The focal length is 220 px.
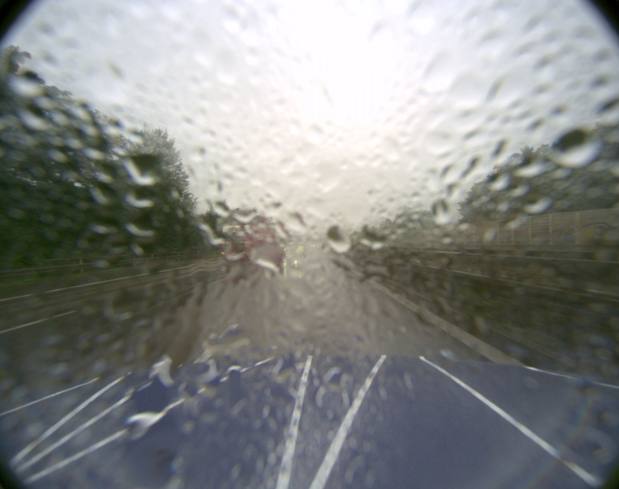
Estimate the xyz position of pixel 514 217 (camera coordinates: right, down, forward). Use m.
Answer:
(25.30, -3.63, 26.99)

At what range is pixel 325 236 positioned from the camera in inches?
430

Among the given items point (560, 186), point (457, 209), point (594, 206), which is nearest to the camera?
point (594, 206)

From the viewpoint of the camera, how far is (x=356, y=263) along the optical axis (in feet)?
54.2

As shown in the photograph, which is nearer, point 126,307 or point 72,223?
point 126,307

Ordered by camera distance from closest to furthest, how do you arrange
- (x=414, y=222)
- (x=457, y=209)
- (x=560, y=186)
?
1. (x=560, y=186)
2. (x=457, y=209)
3. (x=414, y=222)

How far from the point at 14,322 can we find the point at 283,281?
281 inches

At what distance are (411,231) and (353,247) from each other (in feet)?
180

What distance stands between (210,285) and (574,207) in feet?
111

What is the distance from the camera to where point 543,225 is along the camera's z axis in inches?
871

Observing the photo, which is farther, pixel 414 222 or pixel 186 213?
pixel 414 222

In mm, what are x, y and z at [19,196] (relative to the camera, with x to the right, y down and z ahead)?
(-20645, -3545, 15405)

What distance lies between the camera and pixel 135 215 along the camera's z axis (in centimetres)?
2775

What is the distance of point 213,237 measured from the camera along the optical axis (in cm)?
4944

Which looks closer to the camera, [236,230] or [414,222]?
[236,230]

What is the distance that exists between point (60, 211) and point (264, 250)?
20676 millimetres

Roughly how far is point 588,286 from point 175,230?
1334 inches

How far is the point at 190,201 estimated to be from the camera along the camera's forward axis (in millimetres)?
31851

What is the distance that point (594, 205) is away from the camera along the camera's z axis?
803 inches

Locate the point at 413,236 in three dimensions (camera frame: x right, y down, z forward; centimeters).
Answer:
(2943, -287, 6216)

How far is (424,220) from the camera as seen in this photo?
68.0 m

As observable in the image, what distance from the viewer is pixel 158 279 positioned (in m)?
11.4

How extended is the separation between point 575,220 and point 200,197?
44121 mm
